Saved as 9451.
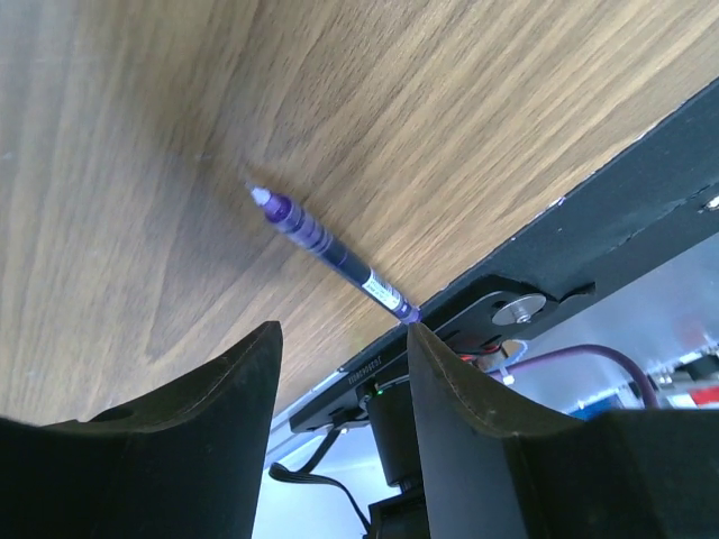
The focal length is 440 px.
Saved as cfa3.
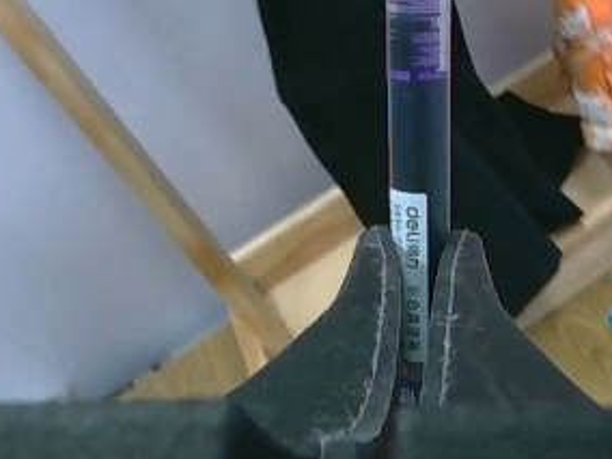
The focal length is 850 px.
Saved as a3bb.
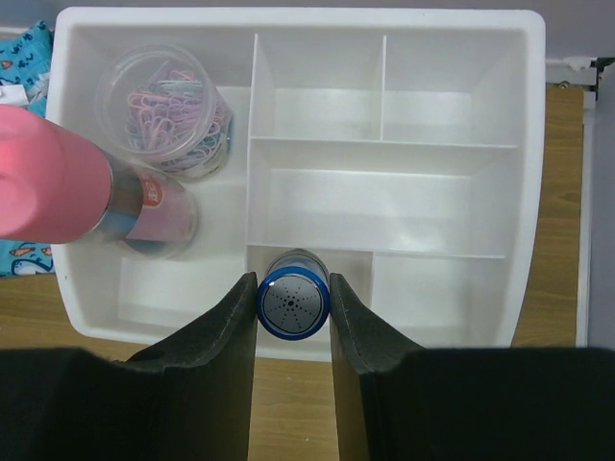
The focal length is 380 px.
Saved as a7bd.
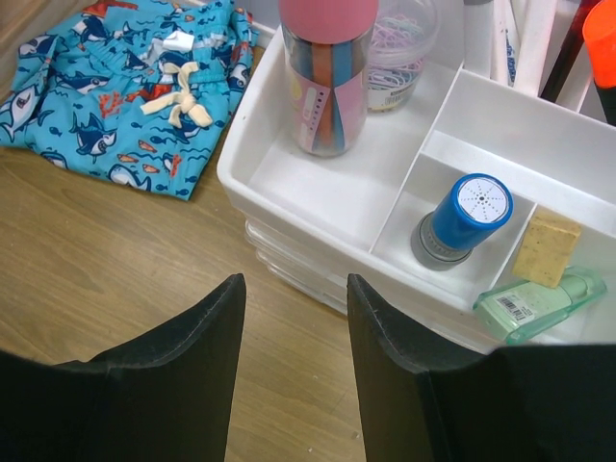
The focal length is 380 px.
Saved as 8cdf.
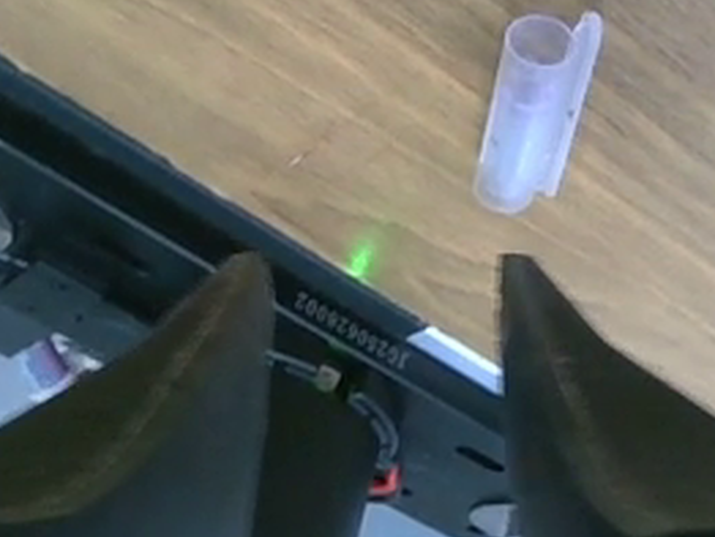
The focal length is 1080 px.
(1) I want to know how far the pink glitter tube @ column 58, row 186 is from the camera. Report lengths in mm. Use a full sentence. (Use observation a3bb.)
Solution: In camera coordinates, the pink glitter tube @ column 58, row 186 has a depth of 116 mm.
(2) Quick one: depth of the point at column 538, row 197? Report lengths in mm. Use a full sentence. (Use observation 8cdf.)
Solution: By my estimate, the point at column 538, row 197 is 204 mm from the camera.
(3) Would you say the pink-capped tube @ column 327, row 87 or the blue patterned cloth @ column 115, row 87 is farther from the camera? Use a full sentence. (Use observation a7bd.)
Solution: Of the two, the pink-capped tube @ column 327, row 87 and the blue patterned cloth @ column 115, row 87, the farther is the blue patterned cloth.
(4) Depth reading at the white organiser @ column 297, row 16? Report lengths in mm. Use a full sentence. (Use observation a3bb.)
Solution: The range from the camera to the white organiser @ column 297, row 16 is 176 mm.
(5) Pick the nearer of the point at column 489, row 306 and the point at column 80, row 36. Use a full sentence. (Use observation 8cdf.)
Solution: Between the point at column 80, row 36 and the point at column 489, row 306, the nearer to the camera turns out to be the point at column 80, row 36.
